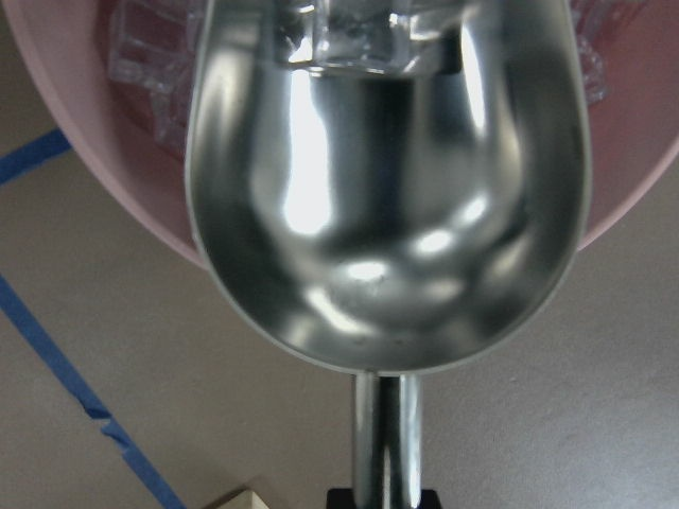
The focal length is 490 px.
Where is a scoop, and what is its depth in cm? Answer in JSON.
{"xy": [387, 216], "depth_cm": 13.8}
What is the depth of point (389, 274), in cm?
13.2
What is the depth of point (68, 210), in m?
0.22
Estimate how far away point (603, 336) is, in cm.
28.6
